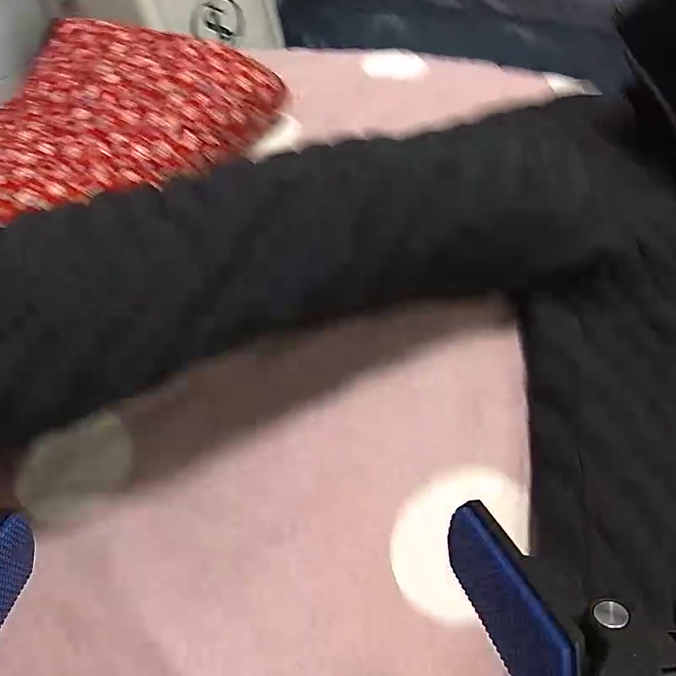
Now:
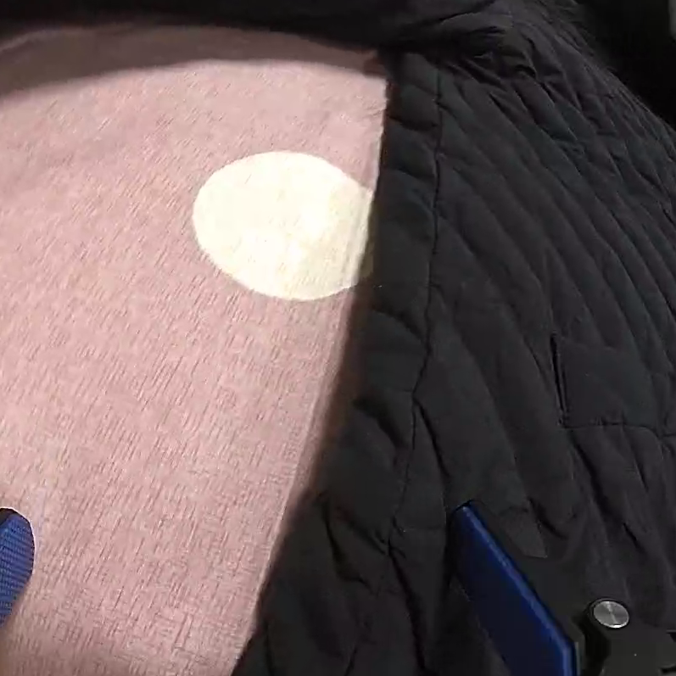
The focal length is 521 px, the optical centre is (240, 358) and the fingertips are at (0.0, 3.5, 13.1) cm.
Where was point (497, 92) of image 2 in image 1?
[620, 322]
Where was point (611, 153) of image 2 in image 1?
out of view
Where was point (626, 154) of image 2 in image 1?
out of view
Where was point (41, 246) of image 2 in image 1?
[283, 621]
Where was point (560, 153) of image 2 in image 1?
out of view
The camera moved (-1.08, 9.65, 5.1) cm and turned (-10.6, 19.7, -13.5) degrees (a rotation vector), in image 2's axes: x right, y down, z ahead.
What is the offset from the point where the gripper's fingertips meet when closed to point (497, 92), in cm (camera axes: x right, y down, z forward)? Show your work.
In image 1: (620, 322)
Lens distortion: too large to triangulate
Estimated depth ~ 20.2 cm
Right of the camera ~ 12.2 cm
Down from the camera ~ -12.6 cm
Offset = (right, down, depth) - fingertips = (12.2, -12.6, 20.2) - (0.0, 3.5, 13.1) = (12.2, -16.1, 7.1) cm
Would the fingertips close on that exact spot? no
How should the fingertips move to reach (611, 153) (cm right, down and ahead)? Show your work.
In image 1: out of view, so can't triangulate
Estimated depth ~ 19.8 cm
Right of the camera ~ 18.7 cm
Down from the camera ~ -10.4 cm
Offset = (right, down, depth) - fingertips = (18.7, -10.4, 19.8) - (0.0, 3.5, 13.1) = (18.7, -13.9, 6.7) cm
Would the fingertips close on that exact spot? no
